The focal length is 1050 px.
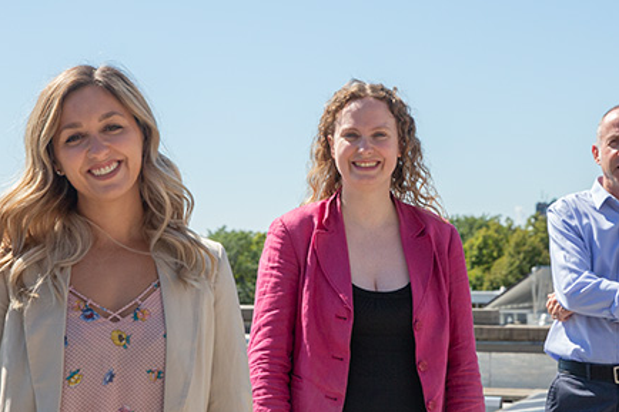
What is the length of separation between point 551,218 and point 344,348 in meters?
1.78

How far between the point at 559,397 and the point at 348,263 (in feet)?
4.84

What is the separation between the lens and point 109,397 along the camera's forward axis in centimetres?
263

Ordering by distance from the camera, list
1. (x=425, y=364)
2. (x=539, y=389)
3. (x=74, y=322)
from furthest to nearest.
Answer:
(x=539, y=389)
(x=425, y=364)
(x=74, y=322)

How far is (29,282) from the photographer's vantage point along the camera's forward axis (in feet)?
8.89

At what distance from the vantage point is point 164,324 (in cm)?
270

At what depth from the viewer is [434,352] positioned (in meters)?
3.19

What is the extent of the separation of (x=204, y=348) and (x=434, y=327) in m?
0.82

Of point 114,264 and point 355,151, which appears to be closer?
point 114,264

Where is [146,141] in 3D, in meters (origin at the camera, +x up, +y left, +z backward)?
(0.17, 0.44, -2.87)

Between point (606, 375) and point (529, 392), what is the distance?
28.7 feet

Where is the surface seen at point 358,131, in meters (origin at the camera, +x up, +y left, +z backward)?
(0.24, -0.16, -3.33)

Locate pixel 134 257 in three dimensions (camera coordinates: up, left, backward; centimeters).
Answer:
(-14, 46, -283)

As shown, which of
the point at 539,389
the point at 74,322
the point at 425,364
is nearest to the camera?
the point at 74,322

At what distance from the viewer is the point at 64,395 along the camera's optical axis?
8.58 feet

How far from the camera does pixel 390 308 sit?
10.6 feet

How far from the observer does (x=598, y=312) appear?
4237 mm

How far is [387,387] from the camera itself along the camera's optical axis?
126 inches

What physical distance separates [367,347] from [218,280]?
2.00 ft

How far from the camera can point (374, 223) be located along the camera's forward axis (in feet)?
11.3

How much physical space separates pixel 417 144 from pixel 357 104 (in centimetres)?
31

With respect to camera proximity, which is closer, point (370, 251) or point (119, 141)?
point (119, 141)

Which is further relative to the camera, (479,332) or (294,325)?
(479,332)
